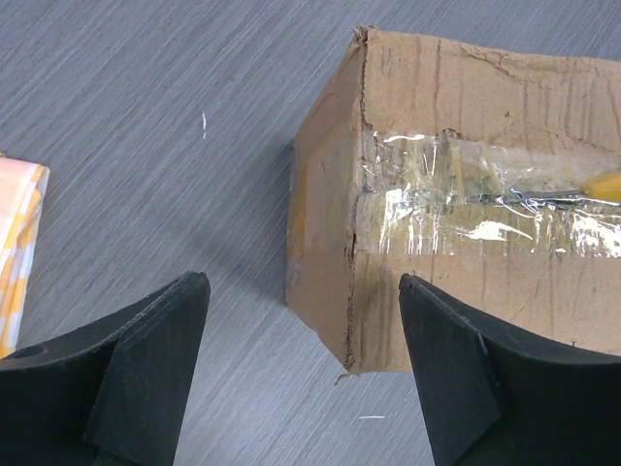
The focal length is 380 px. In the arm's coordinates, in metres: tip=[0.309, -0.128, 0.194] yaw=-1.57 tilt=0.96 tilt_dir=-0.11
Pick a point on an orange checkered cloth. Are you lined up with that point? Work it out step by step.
Orange checkered cloth: at (22, 179)
Where the gripper would land if lowered straight down: (270, 272)
Offset right in the image: about -0.184 m
Offset up in the image: about 0.069 m
Image right, in the arm's axes = (cos(yaw), sin(yaw)) = (cos(-1.57), sin(-1.57)) = (0.001, -1.000)
Image up, in the arm's axes = (-sin(yaw), cos(yaw)) = (1.000, 0.001)
Move = offset right * image right + offset up * image up = -0.184 * (0.001, -1.000) + 0.069 * (1.000, 0.001) = (0.069, 0.184) m
Target = tip + move = (0.309, -0.128) + (0.069, 0.184) = (0.378, 0.056) m
Length of the move = sqrt(0.069^2 + 0.184^2) = 0.197 m
Lined up (within 0.02 m)? 0.197 >= 0.02, so no
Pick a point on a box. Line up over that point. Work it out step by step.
Box: at (419, 107)
Where the gripper would land if lowered straight down: (270, 272)
Offset right in the image: about 0.052 m
Offset up in the image: about 0.076 m
Image right, in the arm's axes = (cos(yaw), sin(yaw)) = (cos(-1.57), sin(-1.57)) = (0.001, -1.000)
Image up, in the arm's axes = (-sin(yaw), cos(yaw)) = (1.000, 0.001)
Move = offset right * image right + offset up * image up = 0.052 * (0.001, -1.000) + 0.076 * (1.000, 0.001) = (0.076, -0.052) m
Target = tip + move = (0.309, -0.128) + (0.076, -0.052) = (0.385, -0.180) m
Length of the move = sqrt(0.076^2 + (-0.052)^2) = 0.092 m
Lined up to begin with (within 0.02 m)? 0.092 >= 0.02, so no
